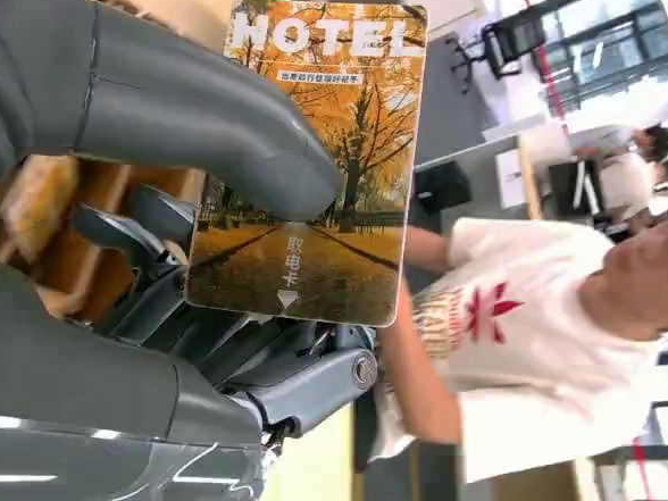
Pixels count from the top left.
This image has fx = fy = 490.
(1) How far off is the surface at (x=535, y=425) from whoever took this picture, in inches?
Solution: 25.1 in
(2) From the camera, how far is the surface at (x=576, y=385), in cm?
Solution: 66.5 cm
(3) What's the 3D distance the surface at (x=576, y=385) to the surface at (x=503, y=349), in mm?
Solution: 106 mm
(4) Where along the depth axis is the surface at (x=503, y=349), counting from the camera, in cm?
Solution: 72.3 cm
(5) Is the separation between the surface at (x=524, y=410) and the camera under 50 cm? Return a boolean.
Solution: False
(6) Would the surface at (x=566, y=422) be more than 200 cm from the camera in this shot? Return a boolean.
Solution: False
